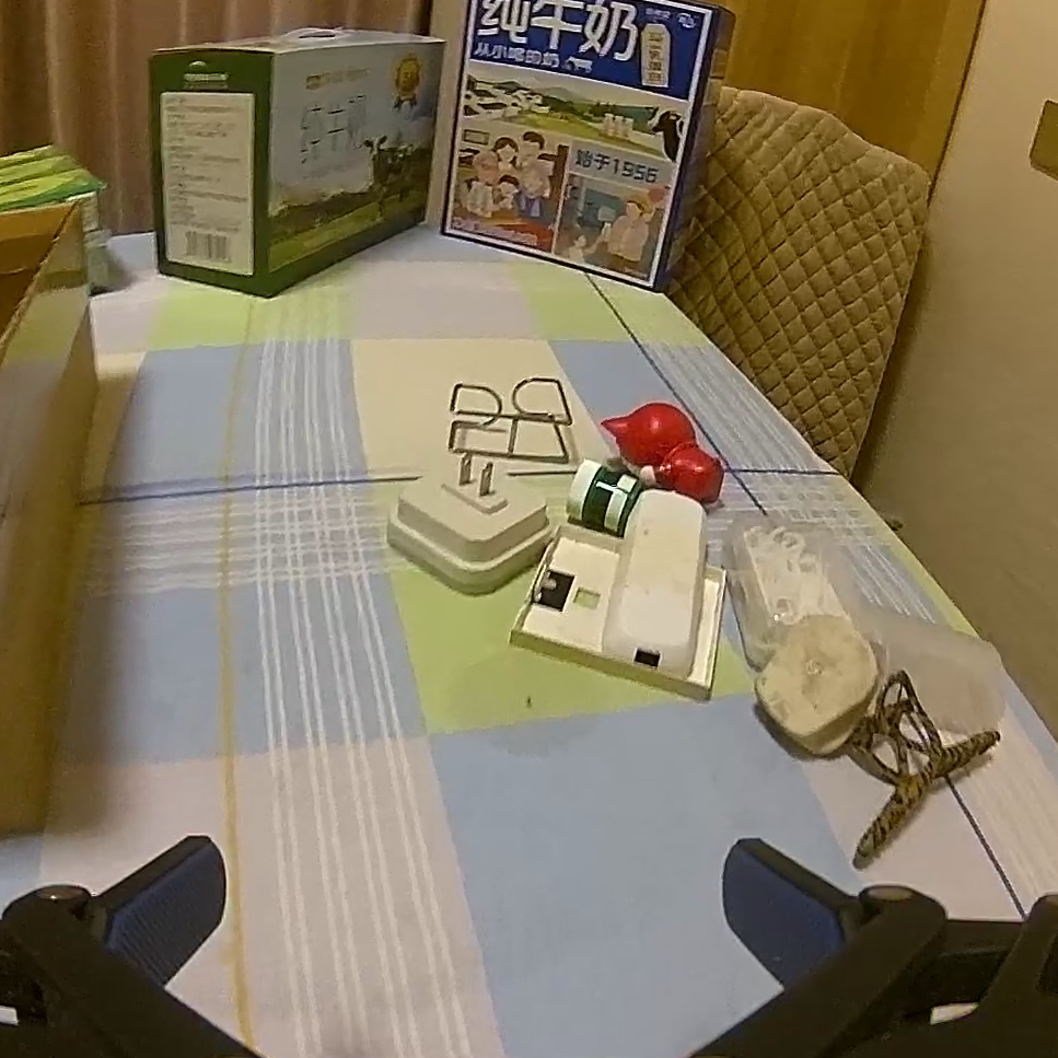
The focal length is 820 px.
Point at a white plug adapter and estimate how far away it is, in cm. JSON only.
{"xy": [468, 522], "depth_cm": 37.4}
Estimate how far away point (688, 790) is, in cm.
30.9
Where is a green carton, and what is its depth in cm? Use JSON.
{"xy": [291, 150], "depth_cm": 52.8}
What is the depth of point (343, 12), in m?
1.197
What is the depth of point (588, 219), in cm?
67.7
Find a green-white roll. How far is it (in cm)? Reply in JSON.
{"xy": [601, 493], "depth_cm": 40.8}
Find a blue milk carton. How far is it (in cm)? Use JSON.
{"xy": [578, 127], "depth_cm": 62.1}
